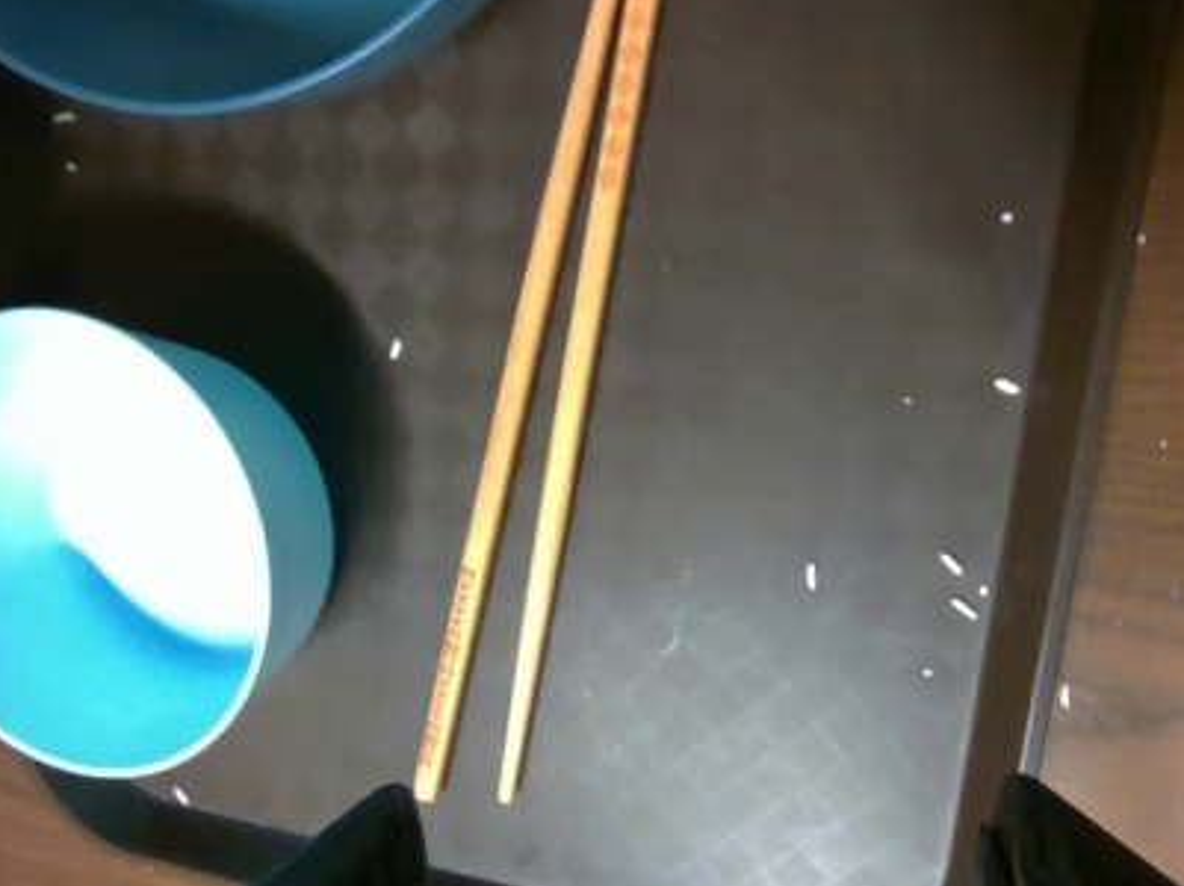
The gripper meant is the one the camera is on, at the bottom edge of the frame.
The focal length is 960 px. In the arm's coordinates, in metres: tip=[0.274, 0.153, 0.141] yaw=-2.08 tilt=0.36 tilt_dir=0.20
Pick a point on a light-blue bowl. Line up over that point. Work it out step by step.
Light-blue bowl: at (110, 538)
Where the gripper would land: (832, 563)
Gap right in the picture ~ -0.216 m
Gap up in the picture ~ -0.005 m, after correcting for the viewing angle (in raw pixels, the point is above the landing spot)
Picture right, in the arm's axes = (cos(yaw), sin(yaw)) = (cos(-2.08), sin(-2.08)) = (-0.487, -0.873)
Picture up, in the arm's axes = (-sin(yaw), cos(yaw)) = (0.873, -0.487)
Move = gap right * picture right + gap up * picture up = -0.216 * (-0.487, -0.873) + (-0.005) * (0.873, -0.487) = (0.101, 0.191) m
Target = tip + move = (0.274, 0.153) + (0.101, 0.191) = (0.375, 0.344) m
Length of the move = sqrt(0.101**2 + 0.191**2) = 0.216 m
Already lined up (within 0.02 m)? 0.216 >= 0.02, so no
